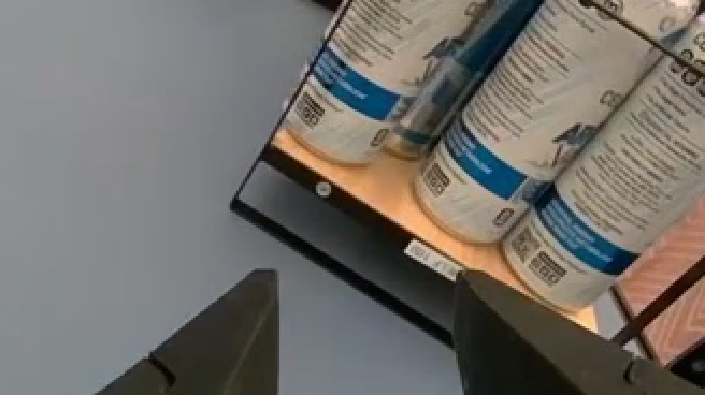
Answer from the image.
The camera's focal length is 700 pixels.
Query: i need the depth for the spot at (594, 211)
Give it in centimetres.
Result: Roughly 34.7 cm.
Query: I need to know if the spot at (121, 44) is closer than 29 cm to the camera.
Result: no
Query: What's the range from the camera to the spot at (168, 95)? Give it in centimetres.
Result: Depth: 40.2 cm.
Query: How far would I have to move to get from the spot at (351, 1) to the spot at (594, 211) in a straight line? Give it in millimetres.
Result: Just about 156 mm.
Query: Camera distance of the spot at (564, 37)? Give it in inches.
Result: I'd estimate 12.7 in.
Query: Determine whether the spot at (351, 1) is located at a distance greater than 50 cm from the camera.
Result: no
